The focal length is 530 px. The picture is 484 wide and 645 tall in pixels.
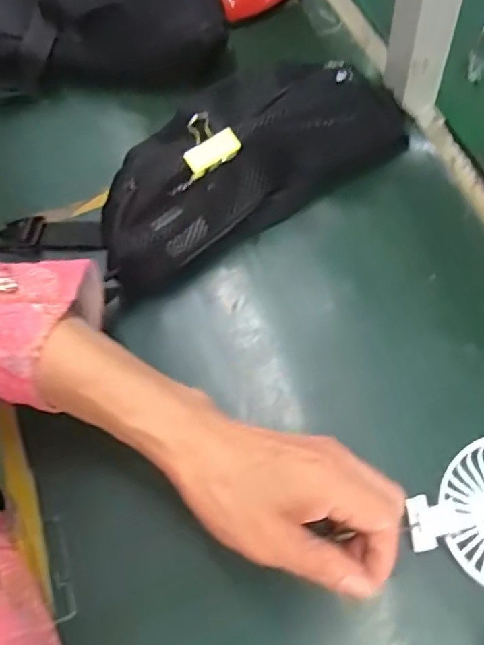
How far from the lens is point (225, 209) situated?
0.428m

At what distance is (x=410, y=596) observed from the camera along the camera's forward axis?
1.088ft

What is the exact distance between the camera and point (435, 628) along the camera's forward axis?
0.326 m

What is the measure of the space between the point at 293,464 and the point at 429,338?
0.172 metres

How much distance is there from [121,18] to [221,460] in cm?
42.7

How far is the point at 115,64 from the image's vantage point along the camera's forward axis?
1.739 ft

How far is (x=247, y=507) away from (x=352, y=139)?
12.44 inches

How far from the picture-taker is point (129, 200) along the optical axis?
16.29 inches

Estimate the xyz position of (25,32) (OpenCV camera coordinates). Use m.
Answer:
(-0.203, -0.278, 0.523)

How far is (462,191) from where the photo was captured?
44.1 centimetres

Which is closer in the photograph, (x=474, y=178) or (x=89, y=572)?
(x=89, y=572)

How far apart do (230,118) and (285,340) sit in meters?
0.176

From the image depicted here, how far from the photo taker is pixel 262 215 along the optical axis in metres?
0.442

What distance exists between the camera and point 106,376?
316 millimetres

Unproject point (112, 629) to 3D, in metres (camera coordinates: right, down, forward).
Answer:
(-0.077, 0.189, 0.354)

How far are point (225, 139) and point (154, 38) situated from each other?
183 mm

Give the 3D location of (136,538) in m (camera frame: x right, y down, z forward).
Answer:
(-0.068, 0.143, 0.377)

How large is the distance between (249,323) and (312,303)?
52mm

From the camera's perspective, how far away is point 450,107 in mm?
482

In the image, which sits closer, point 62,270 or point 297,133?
point 62,270
